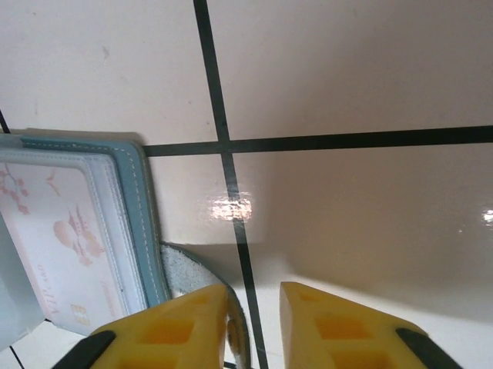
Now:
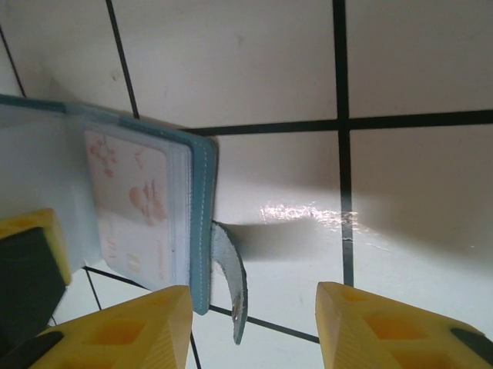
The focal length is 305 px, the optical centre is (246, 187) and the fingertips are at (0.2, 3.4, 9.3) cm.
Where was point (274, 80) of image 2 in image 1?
[148, 98]
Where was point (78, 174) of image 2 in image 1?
out of view
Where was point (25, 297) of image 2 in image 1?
out of view
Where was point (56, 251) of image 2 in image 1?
out of view
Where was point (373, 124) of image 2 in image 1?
[254, 147]
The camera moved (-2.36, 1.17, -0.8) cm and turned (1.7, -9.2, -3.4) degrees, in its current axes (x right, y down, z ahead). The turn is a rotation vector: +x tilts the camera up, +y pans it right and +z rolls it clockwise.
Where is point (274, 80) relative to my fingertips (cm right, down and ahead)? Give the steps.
Match in image 1: (148, 98)
Lens distortion: small
With the camera's turn undone = (148, 98) rotated by (-1.7, 9.2, 3.4) degrees = (205, 107)
Parallax in x = 205 - 274 = -69 px
Pixels from centre = 205 - 246 = -41 px
Depth = (focal length * move right - pixels from centre * move ahead) / parallax = (305 * (-2.36) - (-41) * (-0.8)) / (-69) = (-719.8 - 32.8) / (-69) = -752.6 / (-69) = 10.9 cm
Right of the camera = (x - centre x) * depth / focal length = (274 - 246) * 10.9 / 305 = 1.0 cm
Down from the camera = (y - centre y) * depth / focal length = (80 - 187) * 10.9 / 305 = -3.8 cm
From the fingertips = (right, down, depth) - fingertips = (1.0, -3.8, 10.9) - (0.2, 3.4, 9.3) = (0.8, -7.2, 1.6) cm
Would the fingertips close on that exact spot? no
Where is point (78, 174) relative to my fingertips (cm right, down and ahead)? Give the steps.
Match in image 1: out of view, so can't triangulate
Depth ≈ 17.1 cm
Right of the camera = (x - centre x) * depth / focal length = (78 - 246) * 17.1 / 305 = -9.4 cm
Down from the camera = (y - centre y) * depth / focal length = (174 - 187) * 17.1 / 305 = -0.7 cm
From the fingertips = (right, down, depth) - fingertips = (-9.4, -0.7, 17.1) - (0.2, 3.4, 9.3) = (-9.6, -4.1, 7.8) cm
Would the fingertips close on that exact spot? no
